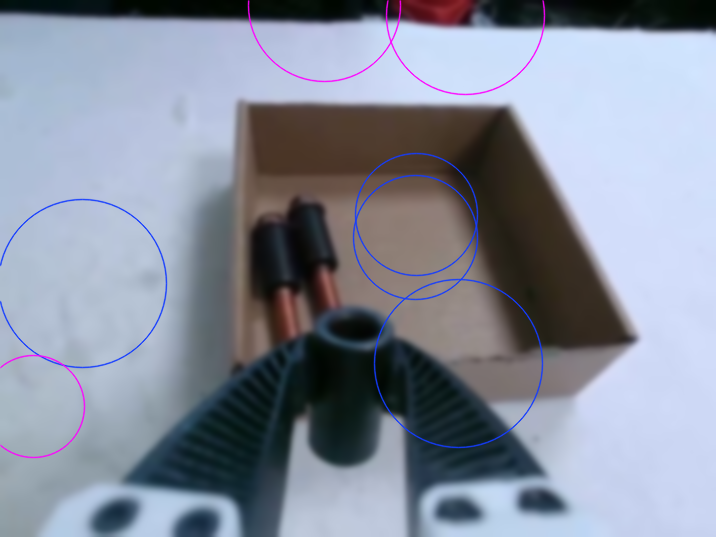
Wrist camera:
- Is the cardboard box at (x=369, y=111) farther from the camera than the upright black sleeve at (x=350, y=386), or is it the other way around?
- The cardboard box
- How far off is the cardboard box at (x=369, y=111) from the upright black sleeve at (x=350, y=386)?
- 7.2 in
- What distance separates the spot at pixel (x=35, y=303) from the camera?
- 9.2 in
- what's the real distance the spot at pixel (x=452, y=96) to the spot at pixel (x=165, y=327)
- 10.1 in
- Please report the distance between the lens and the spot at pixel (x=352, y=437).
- 5.2 in
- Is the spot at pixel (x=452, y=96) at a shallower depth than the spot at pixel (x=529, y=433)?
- No
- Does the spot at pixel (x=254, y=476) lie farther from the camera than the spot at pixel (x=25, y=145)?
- No
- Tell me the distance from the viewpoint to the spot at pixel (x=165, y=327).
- 9.1 in
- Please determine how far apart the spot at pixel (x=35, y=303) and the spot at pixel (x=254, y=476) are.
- 7.9 in
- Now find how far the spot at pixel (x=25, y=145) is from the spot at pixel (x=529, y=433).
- 12.3 in
